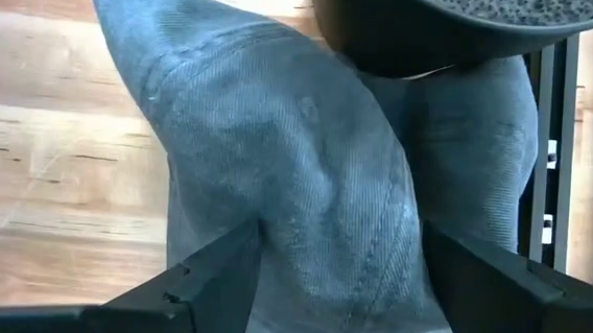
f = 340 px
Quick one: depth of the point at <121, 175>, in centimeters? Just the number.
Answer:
16.1
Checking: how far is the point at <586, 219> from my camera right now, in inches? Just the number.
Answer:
6.5
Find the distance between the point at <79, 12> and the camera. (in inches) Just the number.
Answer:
6.4
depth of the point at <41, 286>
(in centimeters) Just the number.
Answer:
15.7
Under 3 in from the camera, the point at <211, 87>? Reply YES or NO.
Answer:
NO
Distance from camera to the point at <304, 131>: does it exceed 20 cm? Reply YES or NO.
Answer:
NO
